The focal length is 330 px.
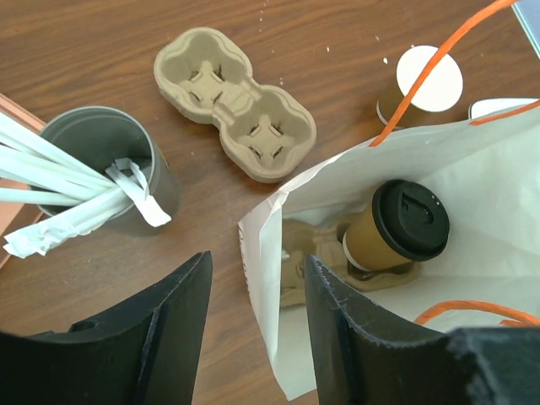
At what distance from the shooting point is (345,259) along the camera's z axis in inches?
15.90

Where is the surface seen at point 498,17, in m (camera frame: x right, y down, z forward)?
(0.382, -0.322, 0.558)

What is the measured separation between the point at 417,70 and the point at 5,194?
0.444 metres

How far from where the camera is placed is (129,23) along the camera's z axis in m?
0.465

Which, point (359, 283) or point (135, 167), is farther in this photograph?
point (359, 283)

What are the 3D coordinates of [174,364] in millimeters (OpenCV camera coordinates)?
(-29, 45, 93)

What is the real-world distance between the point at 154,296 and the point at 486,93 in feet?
2.013

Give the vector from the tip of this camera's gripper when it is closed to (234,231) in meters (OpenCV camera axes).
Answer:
(-0.047, 0.011, 0.290)

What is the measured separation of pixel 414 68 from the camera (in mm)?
410

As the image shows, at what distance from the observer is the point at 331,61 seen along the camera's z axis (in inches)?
19.66

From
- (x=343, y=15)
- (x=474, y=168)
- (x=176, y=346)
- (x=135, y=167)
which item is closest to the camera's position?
(x=176, y=346)

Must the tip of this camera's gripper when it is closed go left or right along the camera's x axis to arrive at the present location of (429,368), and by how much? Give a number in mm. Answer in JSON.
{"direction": "right", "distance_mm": 27}

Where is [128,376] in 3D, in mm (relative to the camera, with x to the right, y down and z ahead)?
(-29, 34, 64)

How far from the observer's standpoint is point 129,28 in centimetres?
46.3

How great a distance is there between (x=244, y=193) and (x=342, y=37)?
0.293m

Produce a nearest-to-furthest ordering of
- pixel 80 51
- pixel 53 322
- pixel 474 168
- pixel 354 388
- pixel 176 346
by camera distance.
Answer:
pixel 354 388, pixel 176 346, pixel 474 168, pixel 53 322, pixel 80 51

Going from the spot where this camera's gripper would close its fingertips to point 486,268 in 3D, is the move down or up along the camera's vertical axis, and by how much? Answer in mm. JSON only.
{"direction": "down", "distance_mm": 37}

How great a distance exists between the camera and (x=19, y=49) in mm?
437

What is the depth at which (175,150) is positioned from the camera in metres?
0.445

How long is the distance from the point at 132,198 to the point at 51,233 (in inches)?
2.29

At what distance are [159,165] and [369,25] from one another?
0.420m

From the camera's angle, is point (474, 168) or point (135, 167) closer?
point (474, 168)

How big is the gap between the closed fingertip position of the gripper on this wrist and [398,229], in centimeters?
21.0

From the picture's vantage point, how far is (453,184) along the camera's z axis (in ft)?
1.086

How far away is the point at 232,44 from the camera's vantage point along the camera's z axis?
409 millimetres

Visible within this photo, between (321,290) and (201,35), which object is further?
(201,35)

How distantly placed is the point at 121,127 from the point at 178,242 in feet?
0.538
